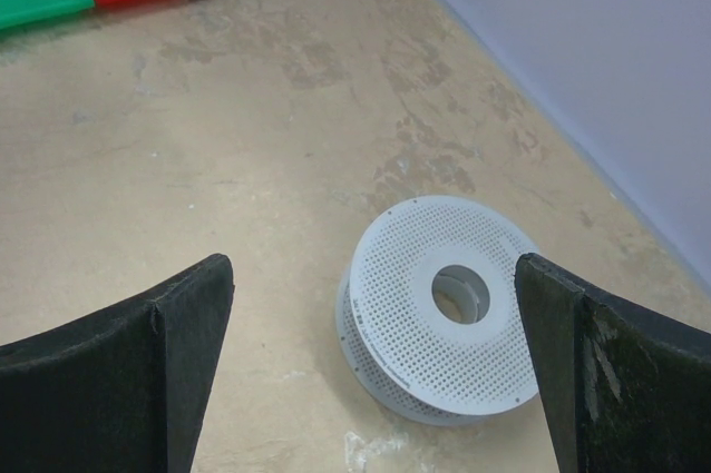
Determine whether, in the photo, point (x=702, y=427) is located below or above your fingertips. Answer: below
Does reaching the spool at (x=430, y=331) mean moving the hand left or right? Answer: right
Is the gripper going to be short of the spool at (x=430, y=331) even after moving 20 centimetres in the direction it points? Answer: no
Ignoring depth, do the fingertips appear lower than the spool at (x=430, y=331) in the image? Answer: no
